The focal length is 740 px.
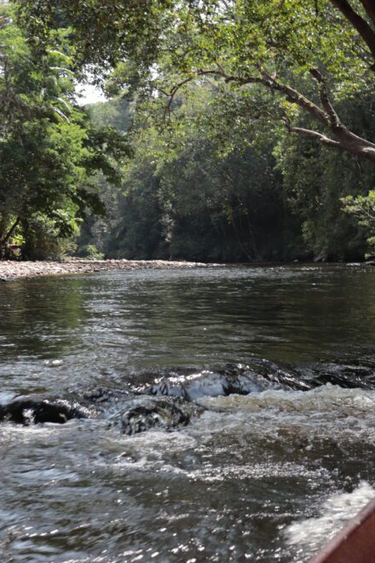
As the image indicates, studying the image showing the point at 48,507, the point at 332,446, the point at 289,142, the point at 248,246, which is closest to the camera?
the point at 48,507

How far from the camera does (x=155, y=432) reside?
16.6 ft

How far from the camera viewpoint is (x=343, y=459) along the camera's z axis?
174 inches

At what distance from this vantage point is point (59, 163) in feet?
83.2

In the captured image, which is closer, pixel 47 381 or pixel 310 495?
pixel 310 495

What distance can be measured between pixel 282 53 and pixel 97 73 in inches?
198

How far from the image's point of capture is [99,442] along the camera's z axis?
484 cm

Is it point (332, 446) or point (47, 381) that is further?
point (47, 381)

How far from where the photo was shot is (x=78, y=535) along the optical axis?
11.1 ft

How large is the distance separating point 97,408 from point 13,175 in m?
20.3

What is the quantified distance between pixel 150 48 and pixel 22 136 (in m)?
10.9

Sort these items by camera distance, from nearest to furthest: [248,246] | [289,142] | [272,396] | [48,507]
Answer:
[48,507], [272,396], [289,142], [248,246]

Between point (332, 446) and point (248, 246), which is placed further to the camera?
point (248, 246)

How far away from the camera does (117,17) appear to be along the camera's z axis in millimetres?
13937

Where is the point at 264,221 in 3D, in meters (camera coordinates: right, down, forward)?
(4.70, -3.64, 45.66)

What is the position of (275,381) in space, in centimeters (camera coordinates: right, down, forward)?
(77, 87, 644)

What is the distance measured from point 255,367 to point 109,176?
74.3 ft

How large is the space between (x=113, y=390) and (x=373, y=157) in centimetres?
1725

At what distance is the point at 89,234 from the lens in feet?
192

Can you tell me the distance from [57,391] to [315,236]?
30.6m

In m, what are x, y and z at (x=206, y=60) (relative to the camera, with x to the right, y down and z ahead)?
(0.45, -5.30, 18.06)

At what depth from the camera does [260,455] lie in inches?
178

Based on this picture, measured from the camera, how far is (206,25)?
16682mm
